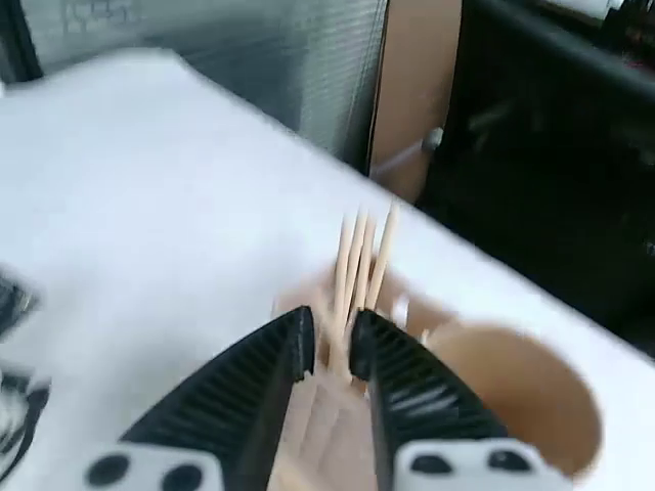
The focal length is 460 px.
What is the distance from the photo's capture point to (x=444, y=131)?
79.6 centimetres

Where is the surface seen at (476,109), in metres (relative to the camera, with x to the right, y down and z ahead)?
(0.209, -0.205, 0.698)

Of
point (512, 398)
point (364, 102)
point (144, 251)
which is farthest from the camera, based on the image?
point (364, 102)

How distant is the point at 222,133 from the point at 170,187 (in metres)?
0.12

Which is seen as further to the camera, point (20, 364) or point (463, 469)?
point (20, 364)

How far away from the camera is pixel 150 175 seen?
0.50 metres

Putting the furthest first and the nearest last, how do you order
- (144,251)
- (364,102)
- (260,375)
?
(364,102) → (144,251) → (260,375)

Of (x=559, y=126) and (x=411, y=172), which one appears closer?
(x=559, y=126)

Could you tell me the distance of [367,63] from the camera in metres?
1.22

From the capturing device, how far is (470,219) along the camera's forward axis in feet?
2.60

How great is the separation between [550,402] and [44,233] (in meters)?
0.43

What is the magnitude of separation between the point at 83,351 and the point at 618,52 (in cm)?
126.7

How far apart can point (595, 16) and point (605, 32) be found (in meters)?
0.23

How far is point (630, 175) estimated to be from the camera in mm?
549

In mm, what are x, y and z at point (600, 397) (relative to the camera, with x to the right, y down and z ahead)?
(227, 131, 401)

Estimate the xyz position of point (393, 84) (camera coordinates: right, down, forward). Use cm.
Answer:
(14.3, -41.3, 118.2)

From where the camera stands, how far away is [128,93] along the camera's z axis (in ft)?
1.96

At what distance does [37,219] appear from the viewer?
0.43 m

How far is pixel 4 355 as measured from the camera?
34.0 centimetres

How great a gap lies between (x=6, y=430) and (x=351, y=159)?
1.22 m

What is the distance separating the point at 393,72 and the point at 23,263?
97.4 cm

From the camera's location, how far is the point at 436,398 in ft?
0.31
